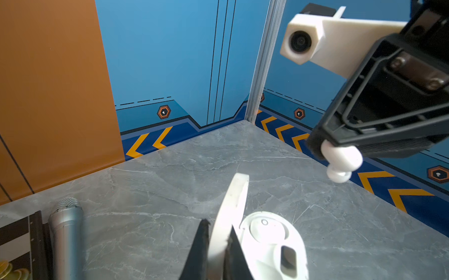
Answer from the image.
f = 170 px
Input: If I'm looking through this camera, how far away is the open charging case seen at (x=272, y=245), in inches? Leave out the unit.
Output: 4.1
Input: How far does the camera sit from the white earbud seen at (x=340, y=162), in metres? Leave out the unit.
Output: 0.105
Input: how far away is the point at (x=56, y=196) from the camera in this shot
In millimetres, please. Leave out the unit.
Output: 361
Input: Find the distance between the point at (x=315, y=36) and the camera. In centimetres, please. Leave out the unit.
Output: 14.8
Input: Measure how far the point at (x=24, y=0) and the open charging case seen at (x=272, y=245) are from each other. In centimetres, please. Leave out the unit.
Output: 47.2
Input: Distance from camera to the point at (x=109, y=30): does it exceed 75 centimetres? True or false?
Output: False
